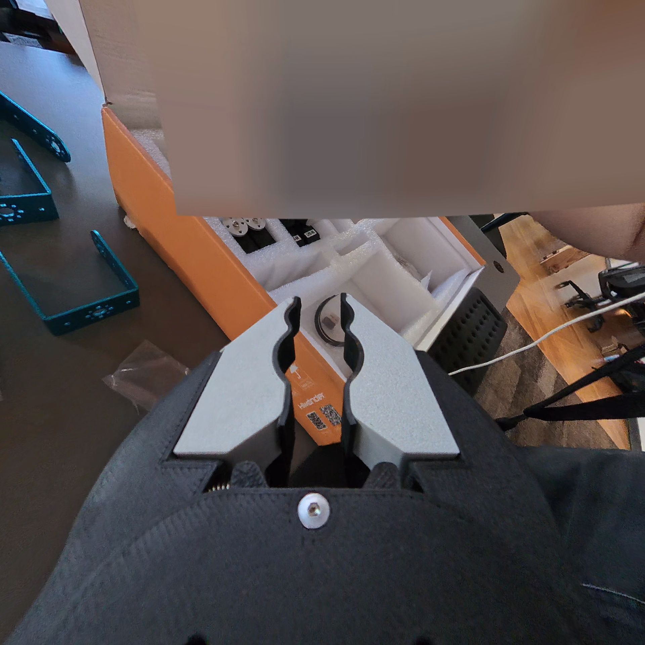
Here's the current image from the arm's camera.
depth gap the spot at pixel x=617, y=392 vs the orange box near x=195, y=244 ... 99.2 in
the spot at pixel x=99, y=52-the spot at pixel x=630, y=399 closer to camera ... the spot at pixel x=99, y=52
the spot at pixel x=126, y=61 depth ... 8.0 in
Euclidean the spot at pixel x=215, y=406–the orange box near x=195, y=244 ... 6.2 in
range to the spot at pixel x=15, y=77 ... 10.1 in
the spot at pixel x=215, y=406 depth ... 2.9 in
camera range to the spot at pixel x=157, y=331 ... 8.5 in
